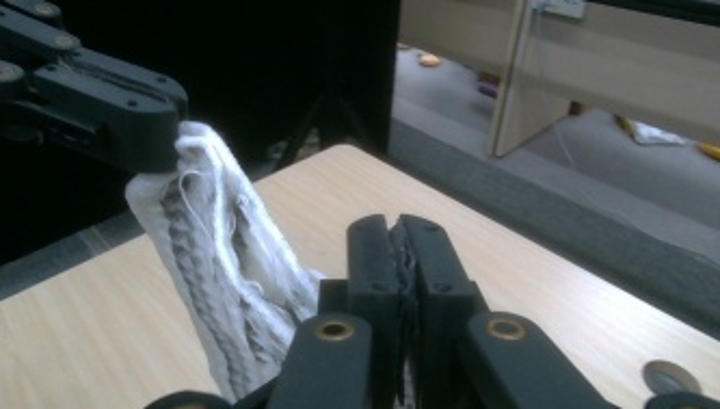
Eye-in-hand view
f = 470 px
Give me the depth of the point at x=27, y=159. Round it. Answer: The point at x=27, y=159 sits about 1.17 metres away.
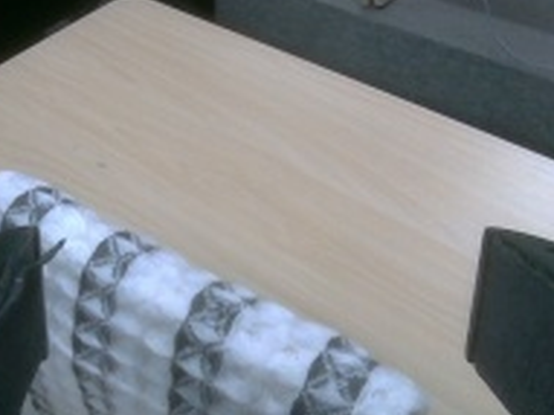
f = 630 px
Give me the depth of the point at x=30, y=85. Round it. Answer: The point at x=30, y=85 sits about 0.55 metres away.
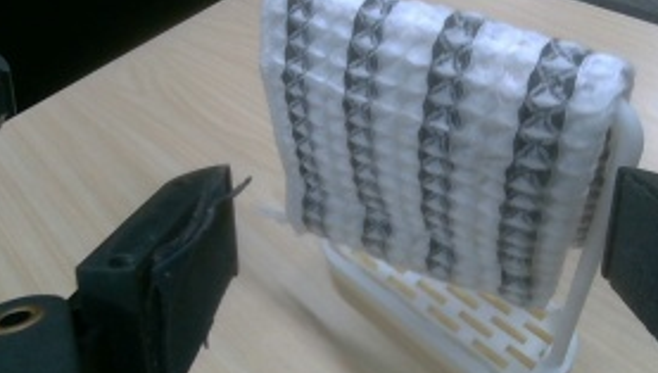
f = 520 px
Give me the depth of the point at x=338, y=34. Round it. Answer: The point at x=338, y=34 sits about 0.19 metres away.
